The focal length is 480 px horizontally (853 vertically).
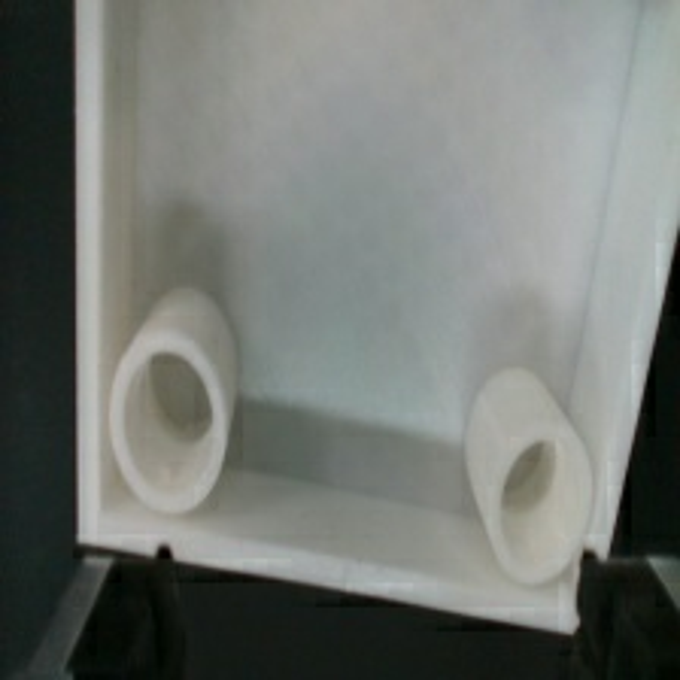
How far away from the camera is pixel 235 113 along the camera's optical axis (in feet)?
0.479

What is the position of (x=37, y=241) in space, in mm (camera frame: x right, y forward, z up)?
(-98, 153, 17)

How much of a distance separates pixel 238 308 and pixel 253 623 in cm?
7.2

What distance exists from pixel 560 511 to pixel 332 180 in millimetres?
93

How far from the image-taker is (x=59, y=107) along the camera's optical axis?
5.76 inches

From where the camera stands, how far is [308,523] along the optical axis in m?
0.154

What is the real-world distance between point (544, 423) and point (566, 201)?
44 millimetres

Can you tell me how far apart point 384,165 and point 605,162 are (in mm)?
72

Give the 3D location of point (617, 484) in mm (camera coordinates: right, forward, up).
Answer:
(84, 148, -26)

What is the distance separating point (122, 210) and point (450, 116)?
100 mm

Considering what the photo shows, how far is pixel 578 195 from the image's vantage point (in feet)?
0.516

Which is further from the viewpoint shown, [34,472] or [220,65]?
[34,472]

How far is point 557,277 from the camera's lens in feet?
0.529

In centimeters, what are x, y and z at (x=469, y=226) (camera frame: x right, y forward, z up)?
(4.1, 15.7, 2.0)

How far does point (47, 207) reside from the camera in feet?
0.497

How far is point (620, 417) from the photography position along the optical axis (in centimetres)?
14.6

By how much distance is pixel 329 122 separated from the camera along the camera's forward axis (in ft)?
0.487

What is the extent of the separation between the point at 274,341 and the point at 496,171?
0.258 feet

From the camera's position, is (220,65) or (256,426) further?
(256,426)

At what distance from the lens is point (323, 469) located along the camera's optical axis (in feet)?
0.552
